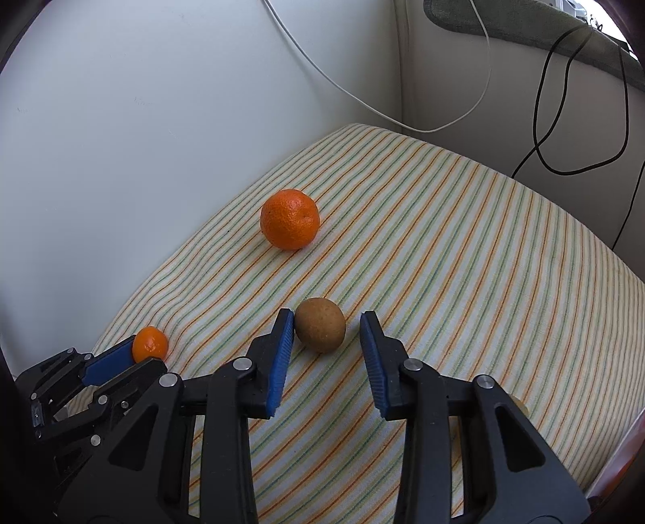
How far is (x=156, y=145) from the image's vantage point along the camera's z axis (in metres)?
0.133

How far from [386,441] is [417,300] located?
0.075 metres

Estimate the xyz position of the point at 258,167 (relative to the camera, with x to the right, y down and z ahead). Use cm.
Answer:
(-6.0, -8.0, 21.4)

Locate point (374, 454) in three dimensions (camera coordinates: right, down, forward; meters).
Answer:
(0.023, 0.091, 0.084)

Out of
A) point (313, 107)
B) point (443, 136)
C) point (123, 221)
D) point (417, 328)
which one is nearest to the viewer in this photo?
point (417, 328)

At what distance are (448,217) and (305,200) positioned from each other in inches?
3.80

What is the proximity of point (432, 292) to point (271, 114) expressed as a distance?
191 mm

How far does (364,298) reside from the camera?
0.435ft

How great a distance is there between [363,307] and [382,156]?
139 millimetres

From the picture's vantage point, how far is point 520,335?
99 millimetres

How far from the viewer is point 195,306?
14.7 centimetres

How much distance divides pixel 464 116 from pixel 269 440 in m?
0.367

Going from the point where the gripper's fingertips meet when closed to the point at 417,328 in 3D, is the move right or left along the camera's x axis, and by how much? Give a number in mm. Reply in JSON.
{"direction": "right", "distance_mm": 47}

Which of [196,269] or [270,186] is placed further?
[270,186]

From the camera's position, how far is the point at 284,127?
0.210 m

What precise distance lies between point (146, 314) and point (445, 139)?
1.320 ft

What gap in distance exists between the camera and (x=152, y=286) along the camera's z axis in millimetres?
166

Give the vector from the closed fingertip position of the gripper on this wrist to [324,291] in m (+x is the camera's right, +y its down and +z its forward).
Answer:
(-0.001, -0.016, 0.010)

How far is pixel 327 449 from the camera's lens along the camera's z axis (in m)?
0.089

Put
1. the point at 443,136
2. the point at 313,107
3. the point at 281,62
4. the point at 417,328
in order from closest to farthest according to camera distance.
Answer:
1. the point at 417,328
2. the point at 281,62
3. the point at 313,107
4. the point at 443,136

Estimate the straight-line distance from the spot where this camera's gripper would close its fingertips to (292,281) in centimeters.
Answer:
3.4

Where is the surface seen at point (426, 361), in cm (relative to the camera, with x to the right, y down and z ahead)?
(5.0, 5.2, 10.6)

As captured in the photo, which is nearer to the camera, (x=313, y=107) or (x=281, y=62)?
(x=281, y=62)

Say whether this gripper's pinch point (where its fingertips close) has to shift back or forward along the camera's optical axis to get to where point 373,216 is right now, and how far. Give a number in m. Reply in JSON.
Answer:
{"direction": "forward", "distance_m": 0.036}

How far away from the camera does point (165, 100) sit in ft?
0.392

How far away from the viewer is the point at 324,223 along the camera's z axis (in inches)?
6.68

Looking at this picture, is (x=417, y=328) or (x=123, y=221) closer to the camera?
(x=417, y=328)
